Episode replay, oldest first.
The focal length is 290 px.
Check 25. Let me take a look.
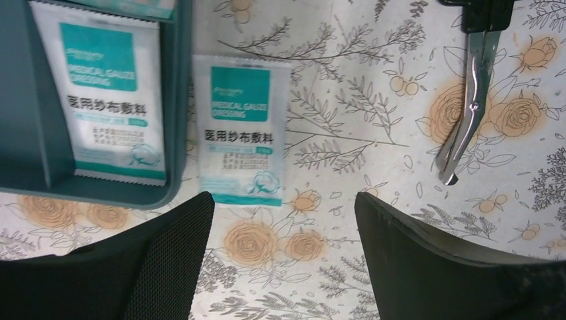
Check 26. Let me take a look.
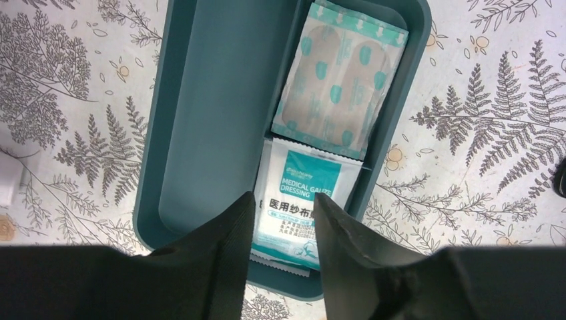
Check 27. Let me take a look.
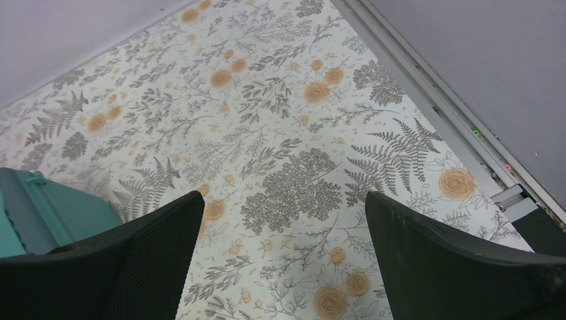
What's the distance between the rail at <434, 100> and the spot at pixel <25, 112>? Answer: 81 centimetres
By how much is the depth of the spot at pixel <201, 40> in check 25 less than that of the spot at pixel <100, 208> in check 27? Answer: 27 centimetres
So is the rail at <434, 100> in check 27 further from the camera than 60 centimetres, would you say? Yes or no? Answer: No
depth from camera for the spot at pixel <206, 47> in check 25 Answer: 17 centimetres
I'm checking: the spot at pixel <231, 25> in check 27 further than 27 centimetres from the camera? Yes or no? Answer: Yes
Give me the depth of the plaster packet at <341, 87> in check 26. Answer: 19 centimetres
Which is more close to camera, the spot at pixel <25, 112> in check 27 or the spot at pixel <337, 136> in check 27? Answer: The spot at pixel <337, 136> in check 27
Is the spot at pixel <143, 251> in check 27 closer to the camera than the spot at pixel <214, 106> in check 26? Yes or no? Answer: Yes
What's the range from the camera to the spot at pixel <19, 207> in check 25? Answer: 20 centimetres
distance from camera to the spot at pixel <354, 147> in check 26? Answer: 20 centimetres
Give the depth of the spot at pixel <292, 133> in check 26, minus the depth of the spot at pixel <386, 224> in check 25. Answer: 10 centimetres
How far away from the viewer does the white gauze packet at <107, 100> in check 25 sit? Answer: 17 centimetres
